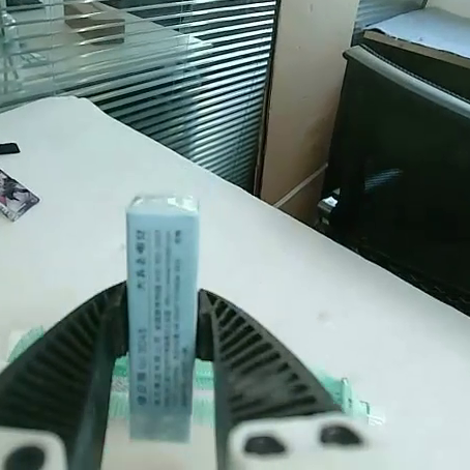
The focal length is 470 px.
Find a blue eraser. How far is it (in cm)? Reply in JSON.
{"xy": [163, 316], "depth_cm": 12.5}
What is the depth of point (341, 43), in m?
1.328
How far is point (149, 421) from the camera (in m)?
0.138
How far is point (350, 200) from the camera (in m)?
0.743
